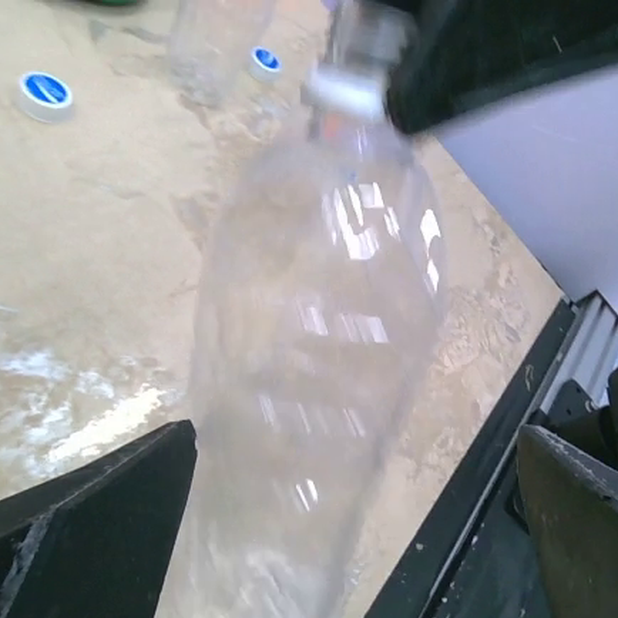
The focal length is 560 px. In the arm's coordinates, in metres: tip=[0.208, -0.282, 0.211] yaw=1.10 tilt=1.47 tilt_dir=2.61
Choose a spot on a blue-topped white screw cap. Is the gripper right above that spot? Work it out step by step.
Blue-topped white screw cap: at (44, 98)
Going straight down, the gripper lands at: (153, 578)
Error right in the picture: about -0.142 m
Error up in the picture: about 0.286 m
Picture right, in the arm's axes = (cos(yaw), sin(yaw)) = (cos(1.10), sin(1.10)) = (0.454, 0.891)
Picture up, in the arm's axes = (-sin(yaw), cos(yaw)) = (-0.891, 0.454)
Move = error right * picture right + error up * picture up = -0.142 * (0.454, 0.891) + 0.286 * (-0.891, 0.454) = (-0.319, 0.003) m
Goal = tip + move = (0.208, -0.282) + (-0.319, 0.003) = (-0.111, -0.279) m
Distance to move = sqrt((-0.319)^2 + 0.003^2) = 0.319 m
Lined up (within 0.02 m)? 0.319 >= 0.02, so no
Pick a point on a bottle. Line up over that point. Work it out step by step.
Bottle: at (215, 34)
Going straight down, the gripper lands at: (153, 578)
Error right in the picture: about -0.059 m (measured in the arm's xy plane; from this camera angle, the point appears right of the landing spot)
Error up in the picture: about 0.373 m
Picture right, in the arm's axes = (cos(yaw), sin(yaw)) = (cos(1.10), sin(1.10)) = (0.454, 0.891)
Picture up, in the arm's axes = (-sin(yaw), cos(yaw)) = (-0.891, 0.454)
Move = error right * picture right + error up * picture up = -0.059 * (0.454, 0.891) + 0.373 * (-0.891, 0.454) = (-0.359, 0.117) m
Goal = tip + move = (0.208, -0.282) + (-0.359, 0.117) = (-0.151, -0.165) m
Distance to move = sqrt((-0.359)^2 + 0.117^2) = 0.378 m
Lined up before moving (within 0.02 m)? 0.378 >= 0.02, so no
